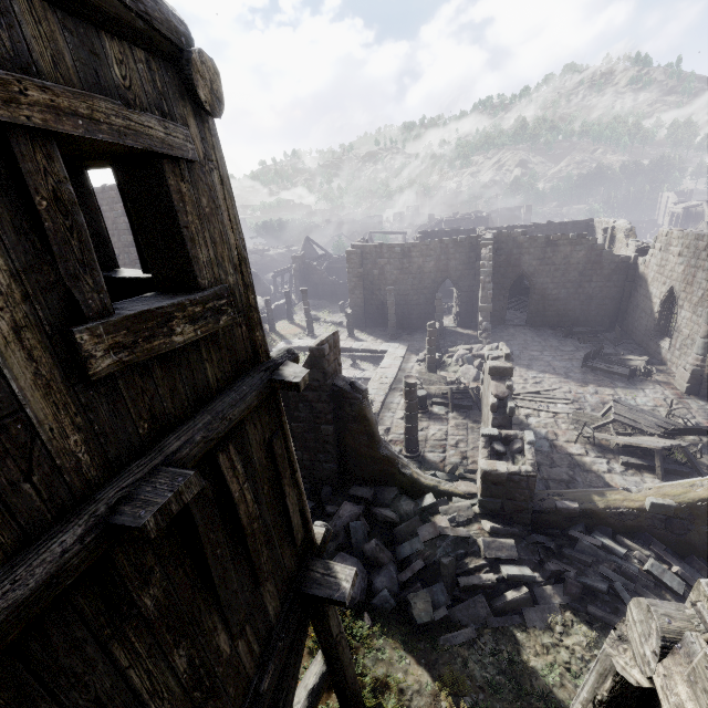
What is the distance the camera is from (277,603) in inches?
155

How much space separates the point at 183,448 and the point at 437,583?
27.2ft

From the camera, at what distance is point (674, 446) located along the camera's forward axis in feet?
39.1

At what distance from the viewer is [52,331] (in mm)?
1766

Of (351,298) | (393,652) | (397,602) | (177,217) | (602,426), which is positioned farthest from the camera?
(351,298)

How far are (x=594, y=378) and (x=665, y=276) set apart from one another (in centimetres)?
736

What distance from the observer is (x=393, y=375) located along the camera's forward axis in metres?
20.2

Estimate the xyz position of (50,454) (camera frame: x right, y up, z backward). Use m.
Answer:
(-1.50, -0.50, -1.75)

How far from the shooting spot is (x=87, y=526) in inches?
72.0

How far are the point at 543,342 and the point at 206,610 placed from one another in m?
25.4

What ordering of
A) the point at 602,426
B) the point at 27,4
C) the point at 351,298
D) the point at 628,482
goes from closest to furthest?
the point at 27,4
the point at 628,482
the point at 602,426
the point at 351,298

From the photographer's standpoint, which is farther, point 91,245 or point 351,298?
point 351,298

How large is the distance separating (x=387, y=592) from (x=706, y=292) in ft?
63.1

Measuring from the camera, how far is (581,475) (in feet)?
40.3

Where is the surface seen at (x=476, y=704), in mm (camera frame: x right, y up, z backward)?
(2265, -6487, -6559)

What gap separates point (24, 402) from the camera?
5.42 ft

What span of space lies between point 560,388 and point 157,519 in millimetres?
19651

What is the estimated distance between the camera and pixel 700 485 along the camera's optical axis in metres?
8.96

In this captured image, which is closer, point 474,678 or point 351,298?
point 474,678

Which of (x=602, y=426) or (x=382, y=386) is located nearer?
(x=602, y=426)

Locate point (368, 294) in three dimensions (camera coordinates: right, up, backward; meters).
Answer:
(1.25, 4.94, -29.56)

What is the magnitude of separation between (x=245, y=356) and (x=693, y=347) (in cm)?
2220

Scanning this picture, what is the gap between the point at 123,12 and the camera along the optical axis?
6.89 feet
